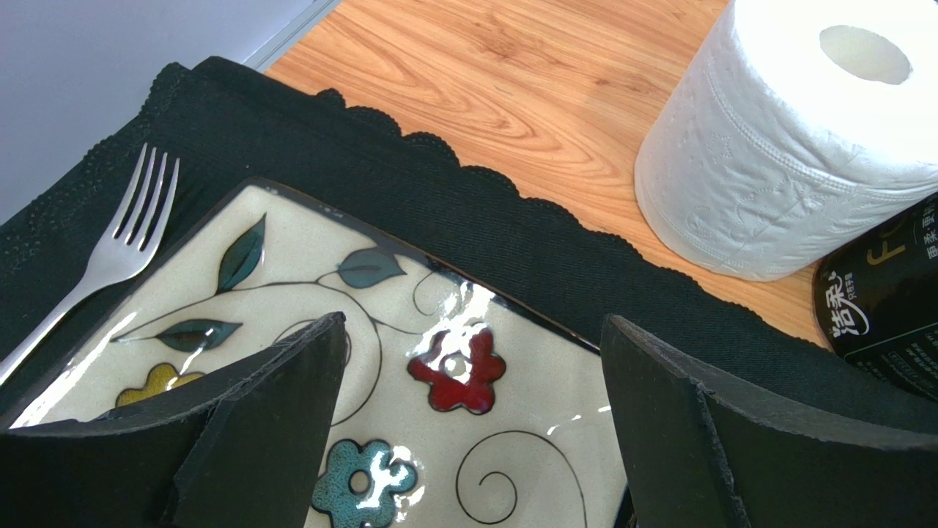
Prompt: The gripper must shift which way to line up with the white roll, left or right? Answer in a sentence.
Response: The side of the gripper that the white roll is on is the right.

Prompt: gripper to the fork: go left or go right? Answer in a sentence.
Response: Measured against the claw, the fork lies left.

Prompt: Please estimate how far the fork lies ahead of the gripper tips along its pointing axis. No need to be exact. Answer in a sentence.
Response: Counting only the direction the gripper points, the fork is ahead of the jaw tips by 0.06 metres.

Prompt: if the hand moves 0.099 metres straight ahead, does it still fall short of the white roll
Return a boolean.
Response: False

